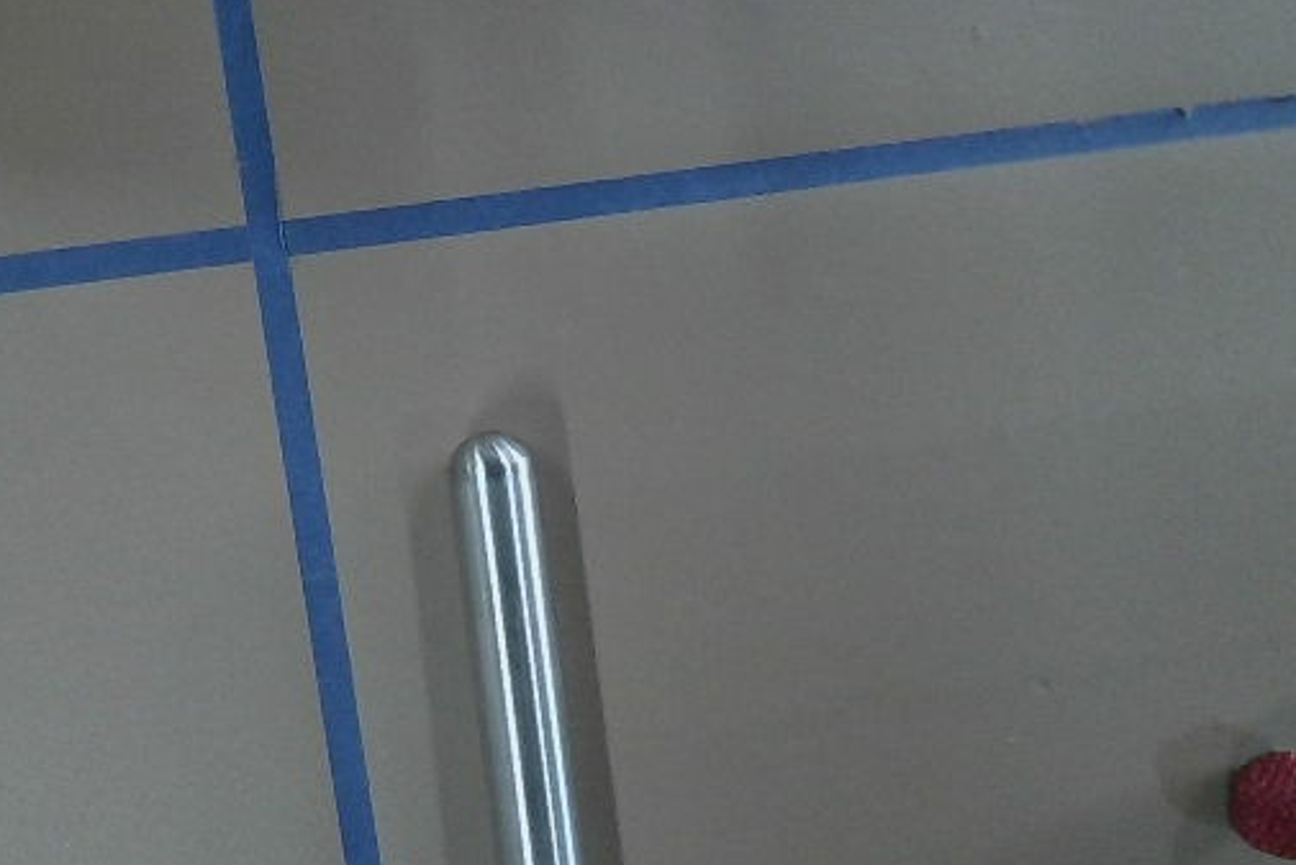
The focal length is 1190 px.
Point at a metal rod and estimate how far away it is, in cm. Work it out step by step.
Position in the image: (519, 681)
Endpoints: (490, 749), (566, 740)
Span in the image = √((566 - 490)² + (749 - 740)²) = 77 px
Actual span ≈ 2.1 cm
Depth = focal length × actual span / span in the image = 1190 × 2.1 / 77 = 32.5 cm
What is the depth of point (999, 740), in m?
0.353
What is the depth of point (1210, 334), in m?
0.350
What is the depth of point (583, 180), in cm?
33.0
